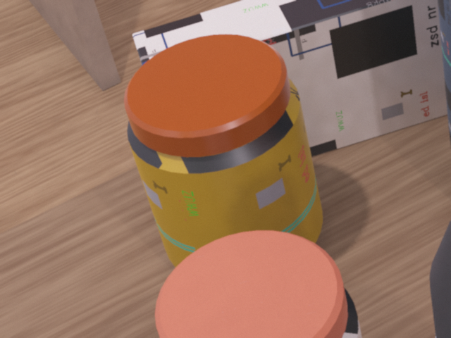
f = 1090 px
**Tell me the distance between the camera and the jar @ (x=221, y=144). Report lengths in mm. Reply in plain English.**
Looks like 473 mm.

**Which is nearer in depth, the point at (x=263, y=140) or the point at (x=268, y=250)? Reply in plain English.**
The point at (x=268, y=250) is closest.

**Using depth, how far is the jar @ (x=221, y=144) from the point at (x=77, y=290)? Report lengths in mm. Reply in plain English.**
Looks like 132 mm.

**If I'm looking through this camera, how far away is the point at (x=410, y=222)? Report lengths in mm. Reply in plain English.**
Depth: 543 mm.

**camera to the point at (x=243, y=193) distance pls
Report lengths in mm. Reply in plain English.**
Close to 488 mm.

**Say whether the point at (x=144, y=32) sits closer to the lens than the point at (x=243, y=108) does.**
no

